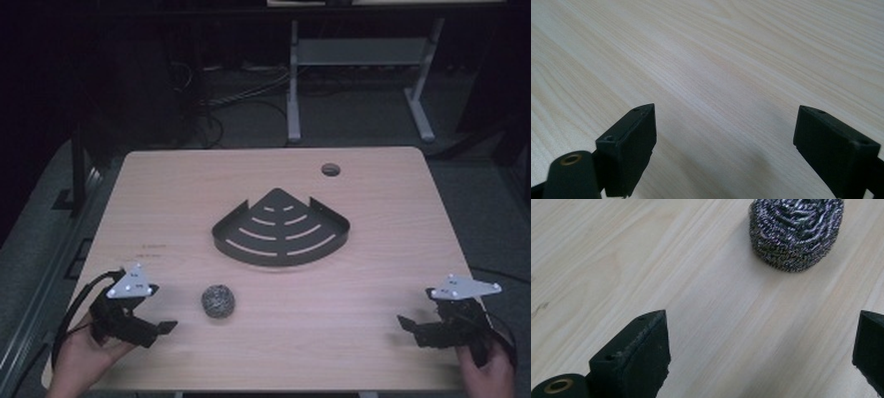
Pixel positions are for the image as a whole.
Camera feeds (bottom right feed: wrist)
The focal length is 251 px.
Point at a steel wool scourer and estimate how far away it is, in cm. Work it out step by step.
Position in the image: (796, 222)
Edges: (751, 216), (838, 231)
Span in pixels = sqrt((838 - 751)^2 + (231 - 216)^2) = 88 px
Physical span: about 5.4 cm
Depth = focal length * physical span / span in pixels = 251 * 5.4 / 88 = 15.4 cm
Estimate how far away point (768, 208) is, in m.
0.149
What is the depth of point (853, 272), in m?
0.173
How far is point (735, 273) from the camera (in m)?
0.177
